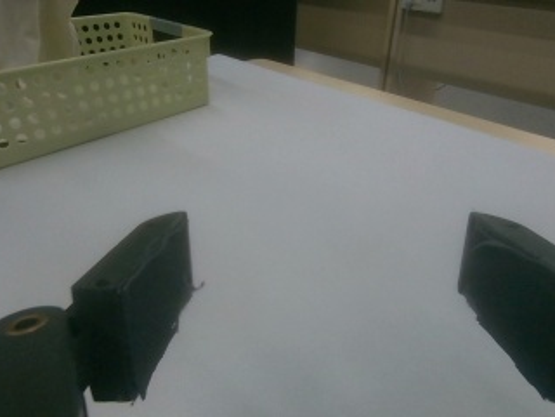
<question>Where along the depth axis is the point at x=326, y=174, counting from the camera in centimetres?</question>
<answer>approx. 33.3 cm</answer>
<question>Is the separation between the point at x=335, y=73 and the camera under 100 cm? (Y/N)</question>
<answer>N</answer>
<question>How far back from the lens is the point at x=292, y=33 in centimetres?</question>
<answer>approx. 146.8 cm</answer>
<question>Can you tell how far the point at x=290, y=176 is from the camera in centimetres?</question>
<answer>approx. 33.1 cm</answer>
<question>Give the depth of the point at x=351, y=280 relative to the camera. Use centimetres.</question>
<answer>approx. 23.0 cm</answer>
